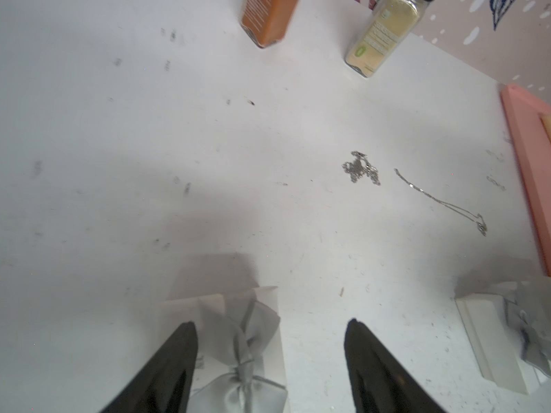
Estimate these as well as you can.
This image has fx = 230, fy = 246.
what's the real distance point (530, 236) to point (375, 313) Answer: ~0.308 m.
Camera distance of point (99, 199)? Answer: ~0.164 m.
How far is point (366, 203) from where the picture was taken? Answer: ~0.252 m.
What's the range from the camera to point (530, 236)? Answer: ~0.344 m.
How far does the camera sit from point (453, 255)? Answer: ~0.277 m.
